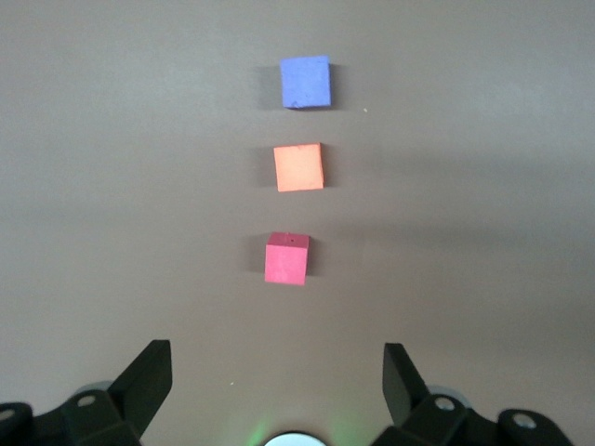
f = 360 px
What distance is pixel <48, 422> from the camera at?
0.104 m.
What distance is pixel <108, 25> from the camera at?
0.501 m.
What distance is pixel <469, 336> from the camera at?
0.607 m.
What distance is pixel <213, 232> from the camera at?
0.582 m.
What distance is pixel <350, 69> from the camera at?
0.500 m.
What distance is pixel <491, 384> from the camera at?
0.630 m.
